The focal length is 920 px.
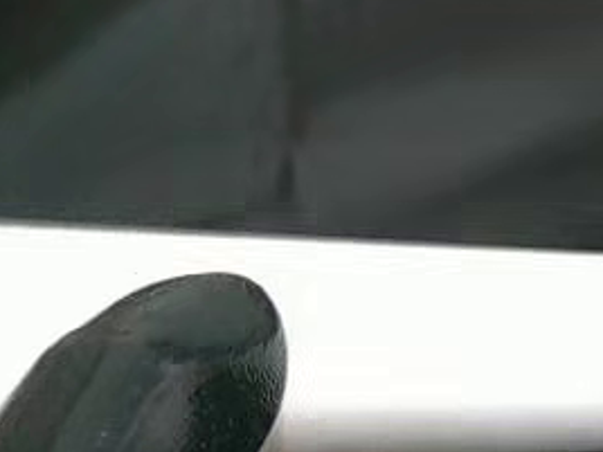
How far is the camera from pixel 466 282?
0.129 m

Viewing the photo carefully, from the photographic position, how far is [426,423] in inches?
4.74

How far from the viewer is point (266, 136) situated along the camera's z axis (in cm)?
21.7

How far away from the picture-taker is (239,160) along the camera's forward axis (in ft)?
0.680

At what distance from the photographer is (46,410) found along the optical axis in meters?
0.071

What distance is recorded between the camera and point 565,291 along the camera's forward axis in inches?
5.10

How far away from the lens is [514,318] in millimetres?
126

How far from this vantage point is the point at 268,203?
0.635ft

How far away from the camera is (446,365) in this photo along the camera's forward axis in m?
0.122
